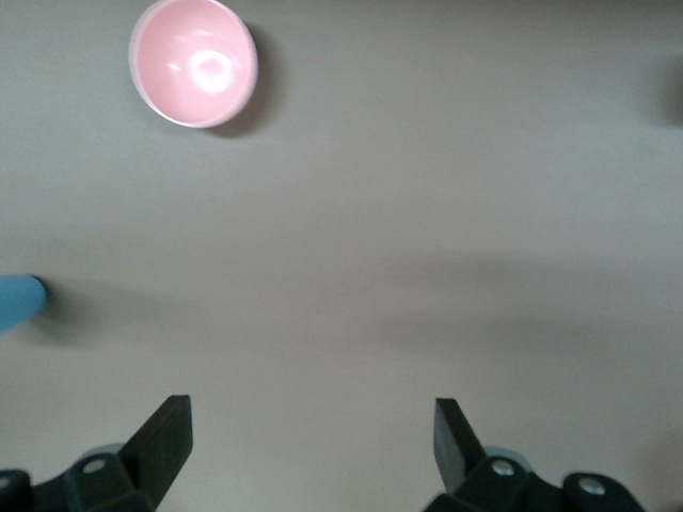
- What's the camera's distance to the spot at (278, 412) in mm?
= 587
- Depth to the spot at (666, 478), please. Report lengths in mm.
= 579
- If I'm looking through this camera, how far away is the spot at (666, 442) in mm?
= 568
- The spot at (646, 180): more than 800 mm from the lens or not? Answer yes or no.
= No
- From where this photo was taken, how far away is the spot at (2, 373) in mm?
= 594
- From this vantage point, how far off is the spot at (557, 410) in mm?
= 566
